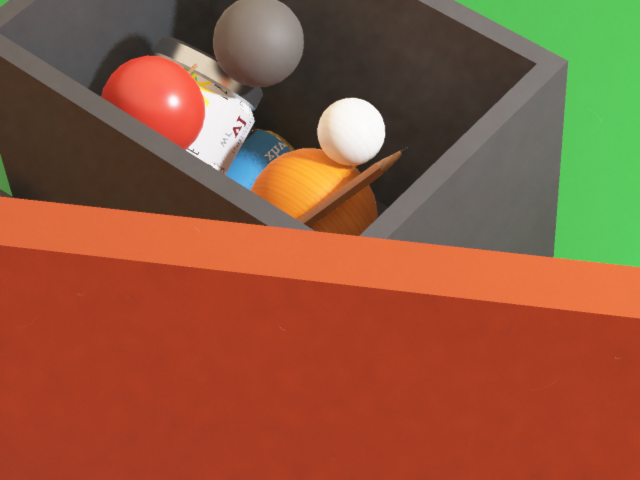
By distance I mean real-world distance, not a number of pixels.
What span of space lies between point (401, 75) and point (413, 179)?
96 millimetres

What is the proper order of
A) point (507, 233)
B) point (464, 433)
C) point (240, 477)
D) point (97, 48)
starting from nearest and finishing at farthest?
point (464, 433), point (240, 477), point (507, 233), point (97, 48)

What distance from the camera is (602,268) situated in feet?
1.872

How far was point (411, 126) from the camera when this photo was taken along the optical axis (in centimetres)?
118.3

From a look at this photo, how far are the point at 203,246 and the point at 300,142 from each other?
714 mm

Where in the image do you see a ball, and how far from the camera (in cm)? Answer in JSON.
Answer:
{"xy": [351, 131], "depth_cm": 108.6}

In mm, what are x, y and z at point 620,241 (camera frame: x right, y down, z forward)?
(206, 1, 1244)

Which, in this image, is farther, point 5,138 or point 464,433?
point 5,138

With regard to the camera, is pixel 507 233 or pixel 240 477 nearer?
pixel 240 477

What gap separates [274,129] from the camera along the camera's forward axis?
130.8 centimetres

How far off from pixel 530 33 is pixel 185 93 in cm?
38.3

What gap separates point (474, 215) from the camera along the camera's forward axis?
1054 mm

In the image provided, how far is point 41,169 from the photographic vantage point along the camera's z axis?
1.147 metres

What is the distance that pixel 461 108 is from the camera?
1.131 meters

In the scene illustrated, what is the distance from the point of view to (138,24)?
1.203 metres

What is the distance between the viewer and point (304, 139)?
1.289 meters

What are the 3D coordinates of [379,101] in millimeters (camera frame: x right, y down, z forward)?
(39, -91, 1190)

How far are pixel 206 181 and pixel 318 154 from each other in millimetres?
125
